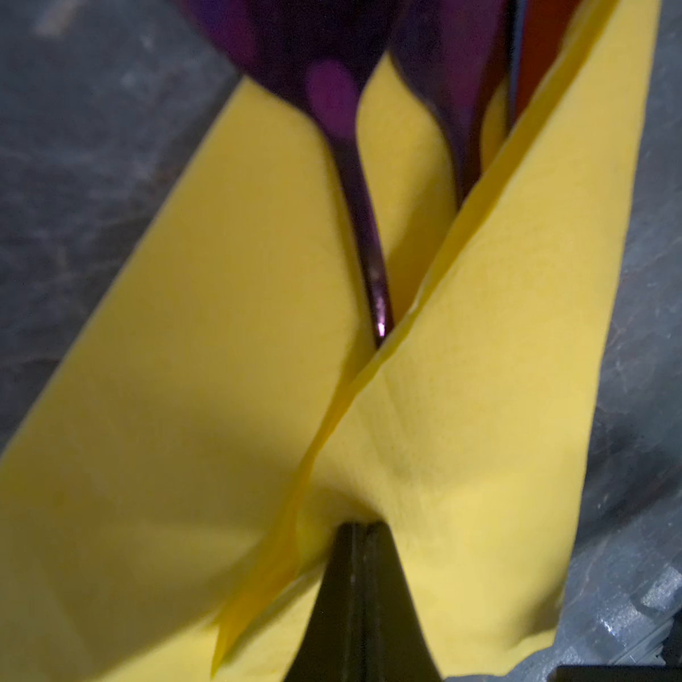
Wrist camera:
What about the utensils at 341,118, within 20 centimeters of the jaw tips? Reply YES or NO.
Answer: YES.
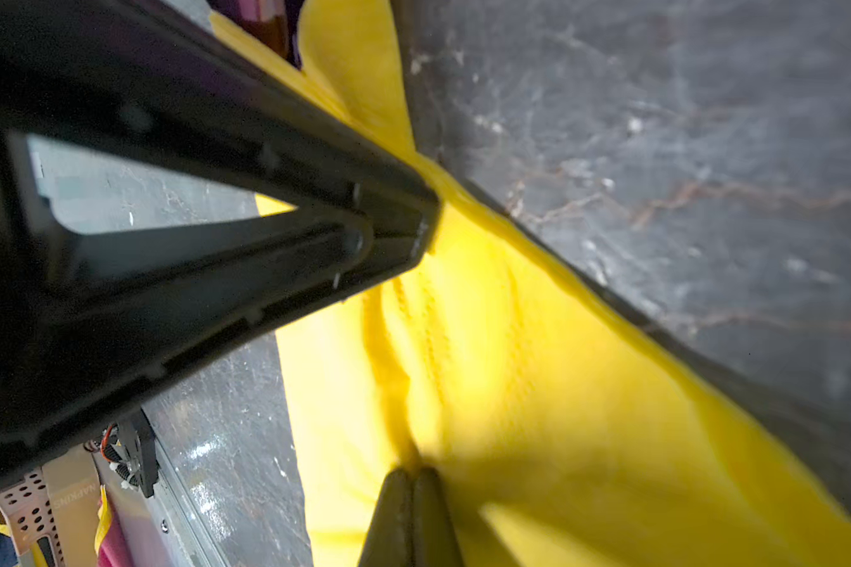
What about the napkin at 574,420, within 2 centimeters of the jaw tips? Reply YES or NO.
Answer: NO.
